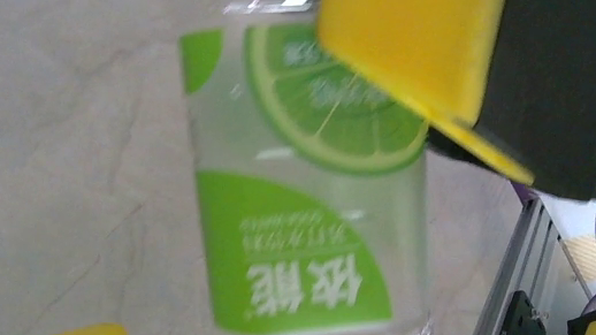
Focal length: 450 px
required jaw opening for the green label @ (291, 269)	3.7 cm
direct distance the green label @ (291, 269)–the bottle @ (311, 160)	2.6 cm
the bottle camera depth	10.1 cm
